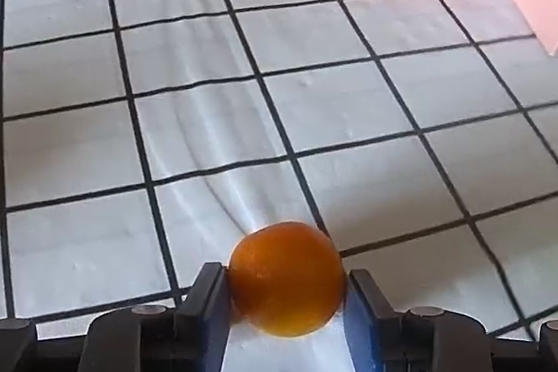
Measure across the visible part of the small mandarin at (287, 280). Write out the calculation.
Real span ≈ 2.7 cm
Endpoints: (275, 223), (300, 336)
Apparent span = sqrt((300 - 275)^2 + (336 - 223)^2) = 116 px
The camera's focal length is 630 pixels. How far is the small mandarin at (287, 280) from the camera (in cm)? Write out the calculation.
Distance = focal length * real span / apparent span = 630 * 2.7 / 116 = 14.7 cm
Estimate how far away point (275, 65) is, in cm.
23.7
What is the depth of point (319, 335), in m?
0.166
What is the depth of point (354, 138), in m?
0.216
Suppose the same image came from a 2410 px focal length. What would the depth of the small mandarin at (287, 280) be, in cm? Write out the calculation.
Distance = focal length * real span / apparent span = 2410 * 2.7 / 116 = 56.1 cm
